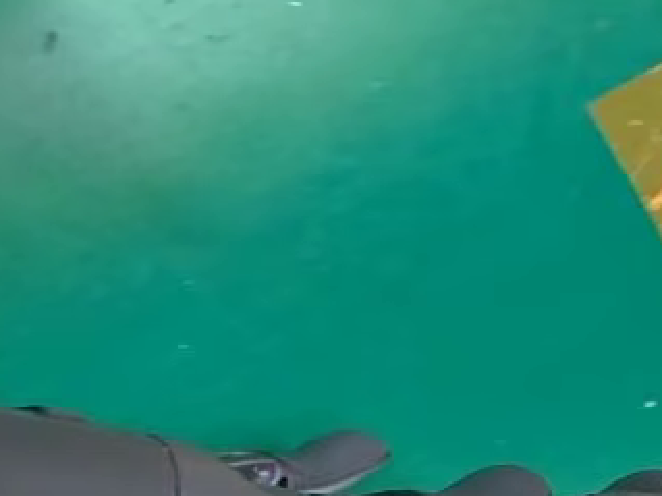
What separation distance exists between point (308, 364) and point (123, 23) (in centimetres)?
8.4

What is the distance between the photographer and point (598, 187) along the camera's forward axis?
24.3cm

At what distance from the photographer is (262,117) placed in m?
0.205

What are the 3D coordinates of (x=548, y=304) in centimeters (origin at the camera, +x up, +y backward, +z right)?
(-1.5, -23.9, 6.0)

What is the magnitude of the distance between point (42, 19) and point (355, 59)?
0.065 meters

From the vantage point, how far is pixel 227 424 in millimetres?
209

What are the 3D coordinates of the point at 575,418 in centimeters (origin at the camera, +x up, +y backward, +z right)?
(-4.9, -24.7, 7.0)

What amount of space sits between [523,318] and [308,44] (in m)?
0.091

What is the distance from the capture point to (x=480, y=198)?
0.228m

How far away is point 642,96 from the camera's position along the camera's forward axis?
246 mm

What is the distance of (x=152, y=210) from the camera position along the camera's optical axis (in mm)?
199

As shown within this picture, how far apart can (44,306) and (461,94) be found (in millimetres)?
107

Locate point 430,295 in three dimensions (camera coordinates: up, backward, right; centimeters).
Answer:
(-1.2, -22.6, 2.6)

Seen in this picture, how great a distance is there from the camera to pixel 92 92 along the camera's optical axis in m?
0.193

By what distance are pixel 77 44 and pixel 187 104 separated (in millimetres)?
23

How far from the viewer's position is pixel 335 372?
0.715 ft

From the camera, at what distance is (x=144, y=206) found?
0.651 ft

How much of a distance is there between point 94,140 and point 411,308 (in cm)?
8.2
